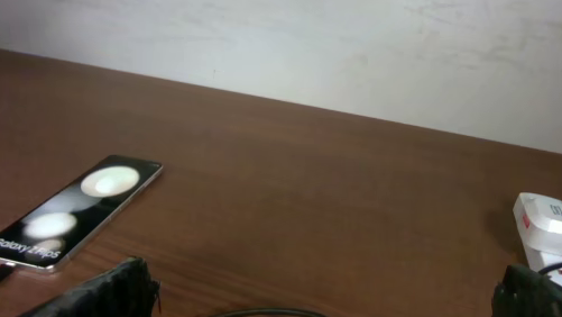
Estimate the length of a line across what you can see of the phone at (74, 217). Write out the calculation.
True span: about 16.8 cm
Endpoints: (10, 263), (154, 161)
Span in the image = sqrt((154 - 10)^2 + (263 - 161)^2) = 176 px
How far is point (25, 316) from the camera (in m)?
0.063
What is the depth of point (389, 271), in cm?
33.0
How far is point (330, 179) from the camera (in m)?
0.454
